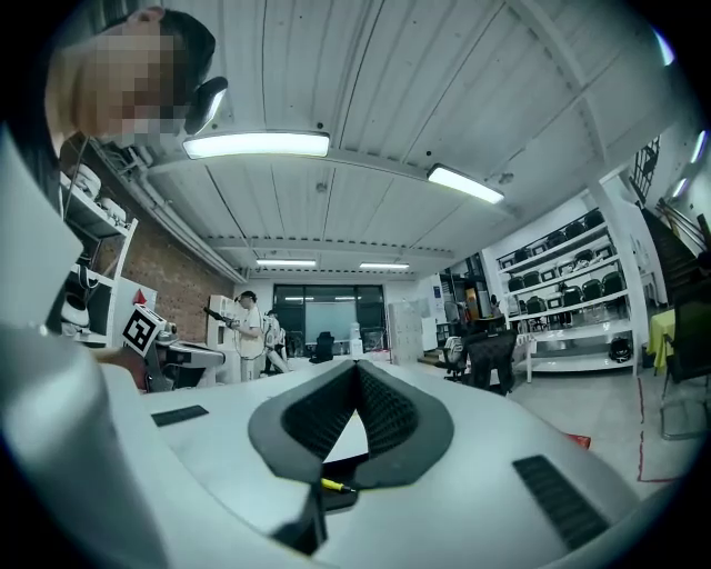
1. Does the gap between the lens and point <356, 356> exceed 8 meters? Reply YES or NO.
NO
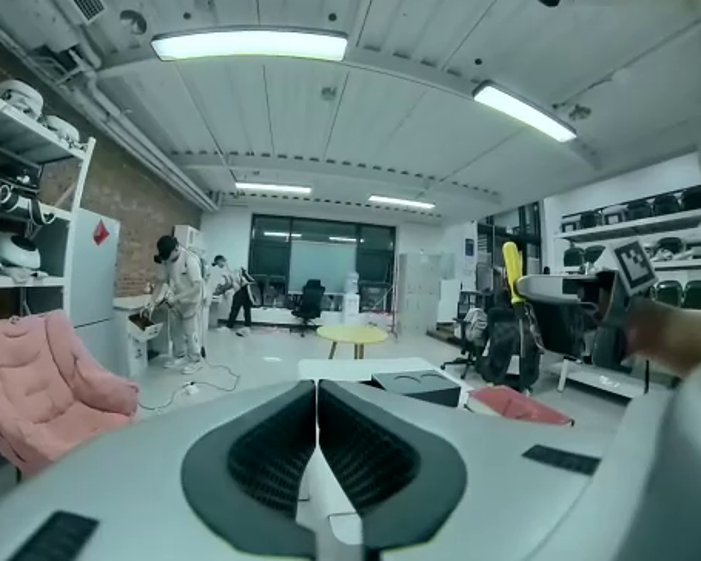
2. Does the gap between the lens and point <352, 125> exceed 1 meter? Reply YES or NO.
YES
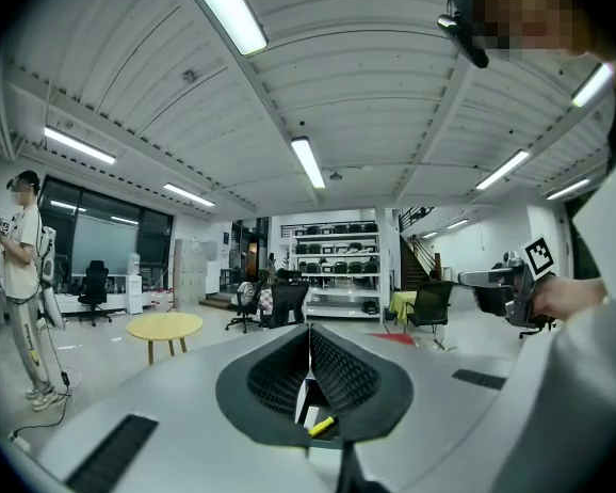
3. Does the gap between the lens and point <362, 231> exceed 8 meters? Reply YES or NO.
NO
